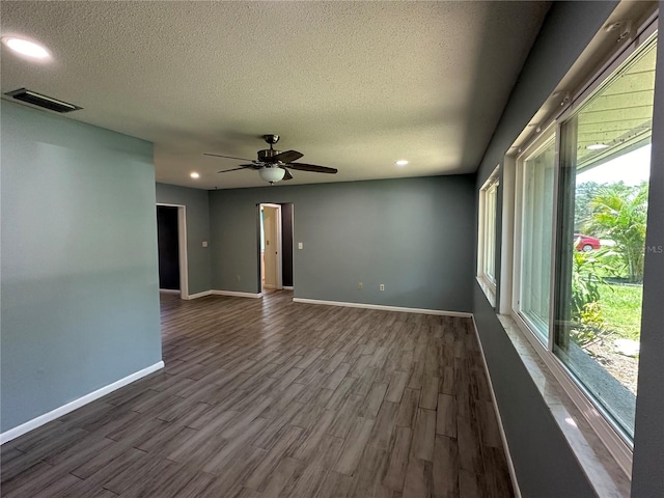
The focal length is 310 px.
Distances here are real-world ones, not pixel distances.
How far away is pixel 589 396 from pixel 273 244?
22.6 ft

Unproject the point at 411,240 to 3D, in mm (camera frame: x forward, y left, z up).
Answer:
(5492, -1388, 154)

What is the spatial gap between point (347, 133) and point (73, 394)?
3216mm

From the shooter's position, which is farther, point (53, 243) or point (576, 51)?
point (53, 243)

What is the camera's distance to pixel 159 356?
3.34m

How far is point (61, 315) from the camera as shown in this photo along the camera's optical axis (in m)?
2.49

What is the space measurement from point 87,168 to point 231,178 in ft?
9.41

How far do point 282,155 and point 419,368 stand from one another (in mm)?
2542

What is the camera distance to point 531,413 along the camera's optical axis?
4.84 feet

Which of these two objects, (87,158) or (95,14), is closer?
(95,14)

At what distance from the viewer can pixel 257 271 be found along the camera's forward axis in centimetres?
676

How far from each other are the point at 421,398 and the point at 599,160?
2.25 m

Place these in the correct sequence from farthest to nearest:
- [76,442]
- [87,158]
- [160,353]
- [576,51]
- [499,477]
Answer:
[160,353] > [87,158] > [76,442] > [499,477] > [576,51]

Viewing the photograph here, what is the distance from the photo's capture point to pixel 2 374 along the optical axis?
7.07 ft

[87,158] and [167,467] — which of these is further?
[87,158]

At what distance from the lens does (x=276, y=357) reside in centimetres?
362

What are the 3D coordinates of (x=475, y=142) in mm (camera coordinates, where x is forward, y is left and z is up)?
(3189, -1459, 1080)

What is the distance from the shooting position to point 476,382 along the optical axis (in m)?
2.99

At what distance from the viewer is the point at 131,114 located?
2.42 meters

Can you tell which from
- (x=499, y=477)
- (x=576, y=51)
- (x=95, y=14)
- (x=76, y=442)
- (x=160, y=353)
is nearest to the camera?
(x=576, y=51)

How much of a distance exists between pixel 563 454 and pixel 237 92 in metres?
2.43

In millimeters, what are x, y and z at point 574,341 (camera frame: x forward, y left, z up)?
(1336, -1031, -395)

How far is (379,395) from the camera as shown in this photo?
277 cm
